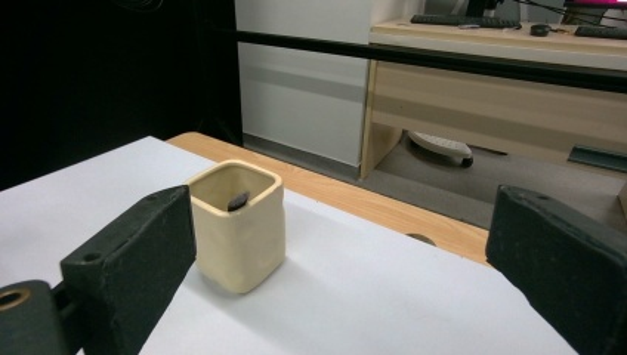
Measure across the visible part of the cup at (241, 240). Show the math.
Physical span: about 13.5 cm
Endpoints: (232, 159), (247, 292)
Span in the image = sqrt((247 - 232)^2 + (292 - 159)^2) = 134 px
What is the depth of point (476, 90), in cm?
122.1
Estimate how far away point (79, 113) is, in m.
1.116
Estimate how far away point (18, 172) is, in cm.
104.4
